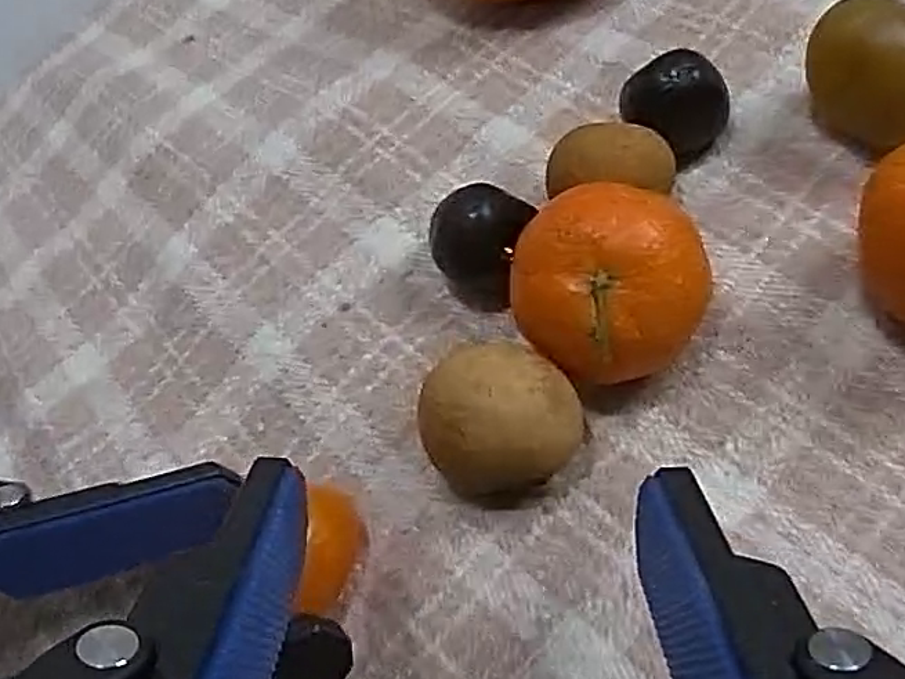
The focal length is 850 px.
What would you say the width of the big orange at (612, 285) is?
3.5 cm
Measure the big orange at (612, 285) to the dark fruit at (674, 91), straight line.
roughly 5.7 cm
